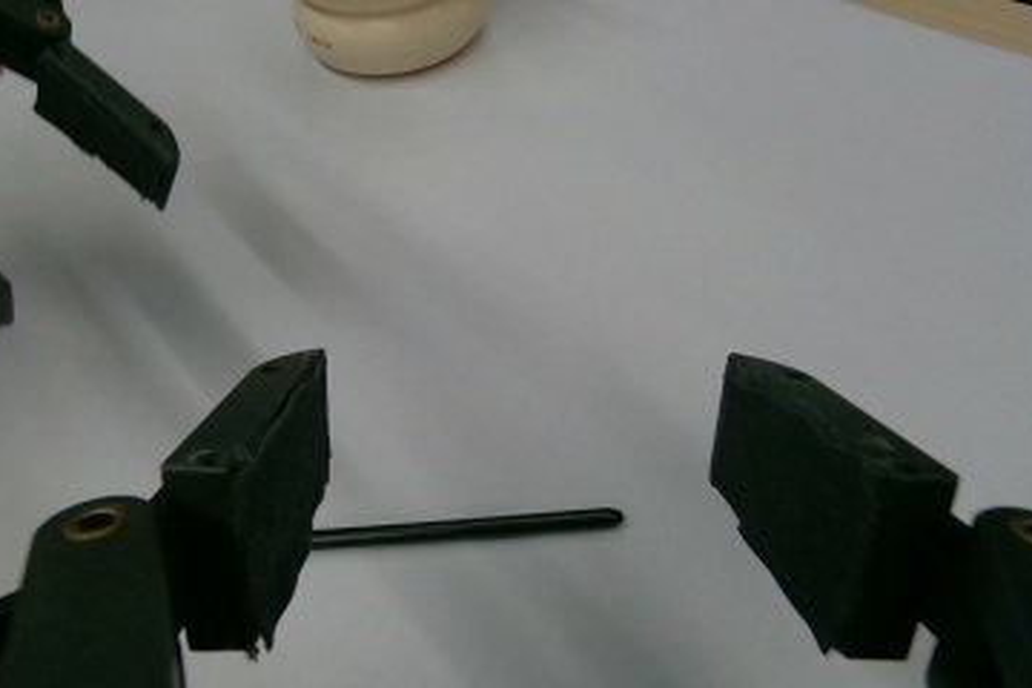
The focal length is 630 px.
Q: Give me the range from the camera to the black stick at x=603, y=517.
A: Maybe 17.9 cm.
